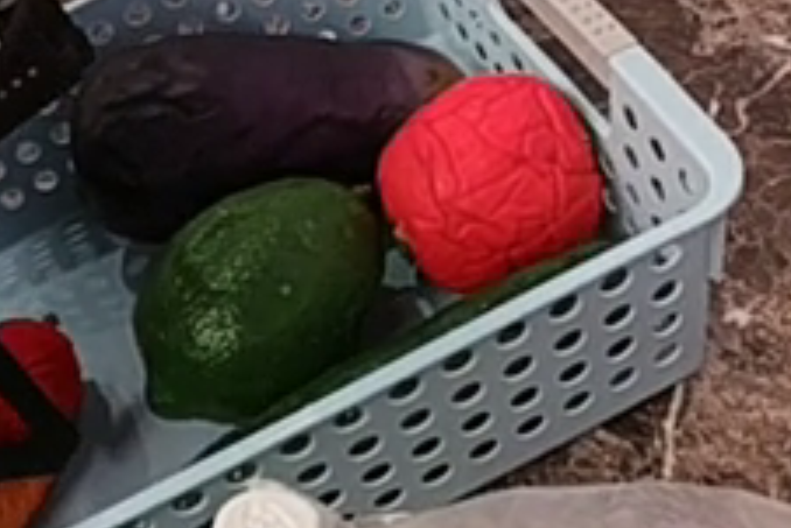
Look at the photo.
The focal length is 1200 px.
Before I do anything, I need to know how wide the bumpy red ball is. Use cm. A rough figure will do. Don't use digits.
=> six centimetres
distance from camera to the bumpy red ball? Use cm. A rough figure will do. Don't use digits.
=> thirty-four centimetres
